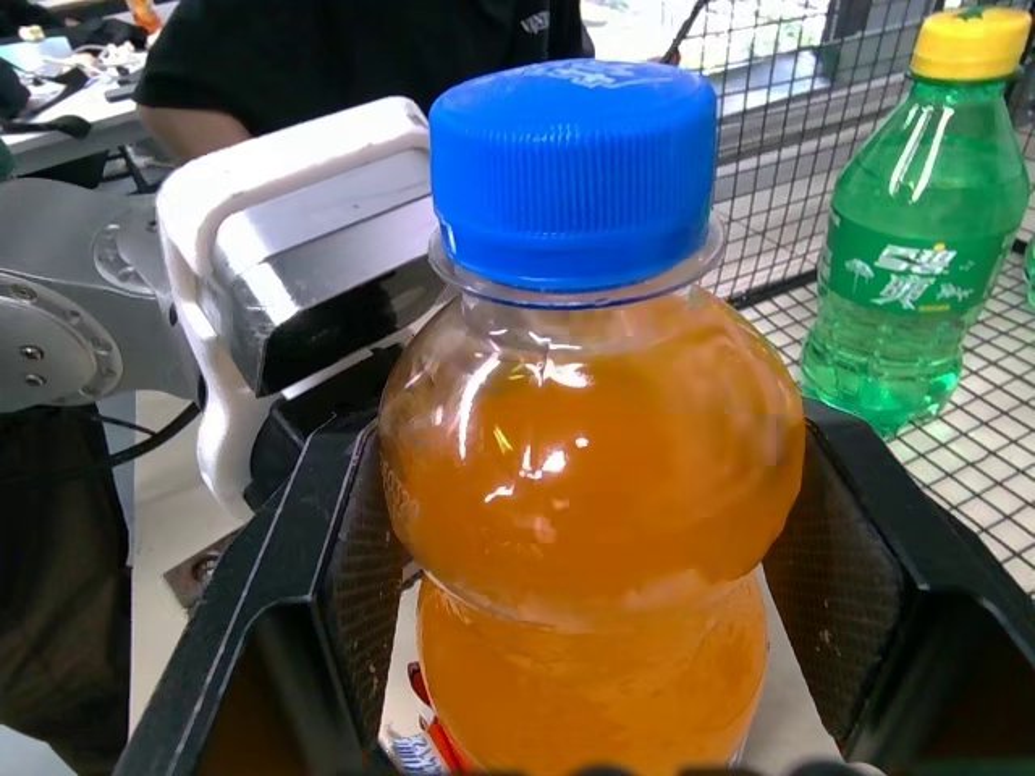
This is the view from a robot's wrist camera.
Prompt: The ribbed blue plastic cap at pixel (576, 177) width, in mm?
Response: 28

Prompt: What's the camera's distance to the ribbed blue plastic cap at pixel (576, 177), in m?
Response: 0.056

